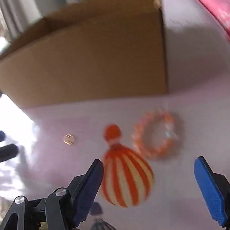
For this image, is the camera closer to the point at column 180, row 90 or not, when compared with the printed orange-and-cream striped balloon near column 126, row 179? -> no
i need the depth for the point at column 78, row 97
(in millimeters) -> 222 millimeters
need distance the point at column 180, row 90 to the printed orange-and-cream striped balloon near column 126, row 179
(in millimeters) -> 127 millimeters
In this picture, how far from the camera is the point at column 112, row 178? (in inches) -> 5.9 inches
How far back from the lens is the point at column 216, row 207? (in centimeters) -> 5.8 centimeters
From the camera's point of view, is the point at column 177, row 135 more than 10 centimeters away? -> yes
